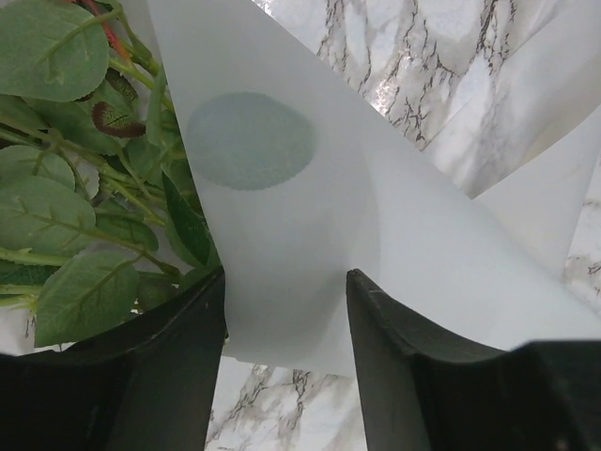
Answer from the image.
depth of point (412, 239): 17 centimetres
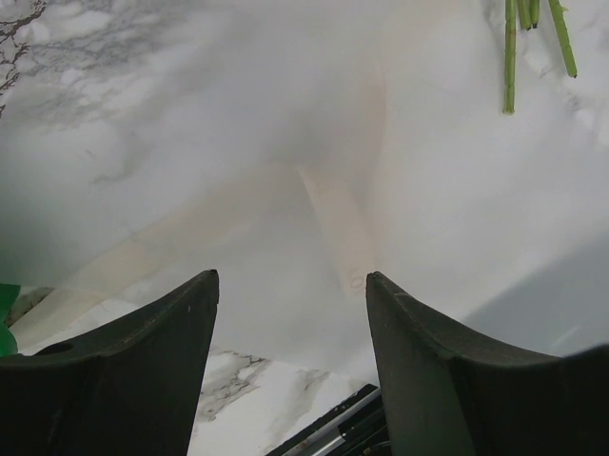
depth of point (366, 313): 28 centimetres
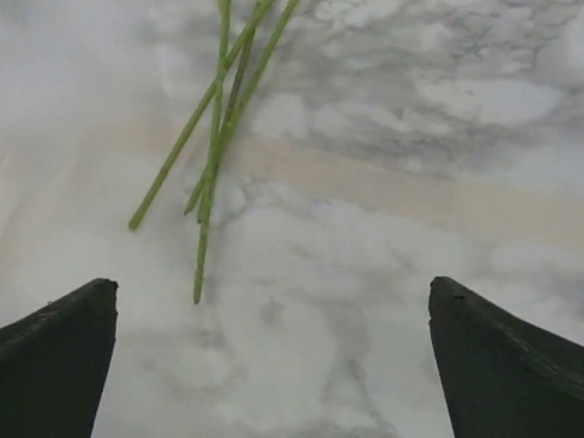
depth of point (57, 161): 39 centimetres
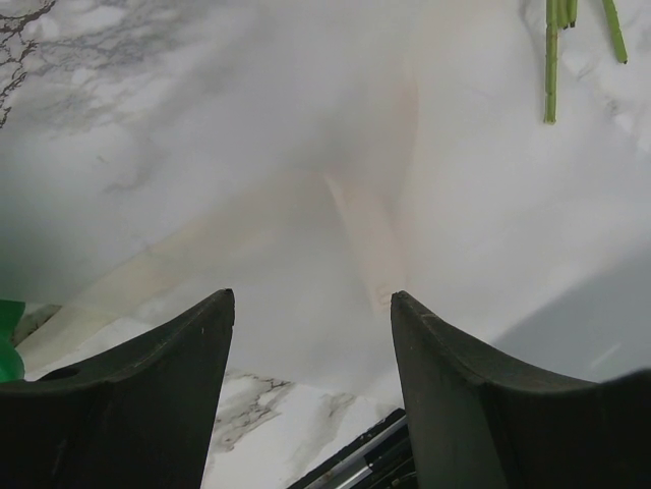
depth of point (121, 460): 7 centimetres
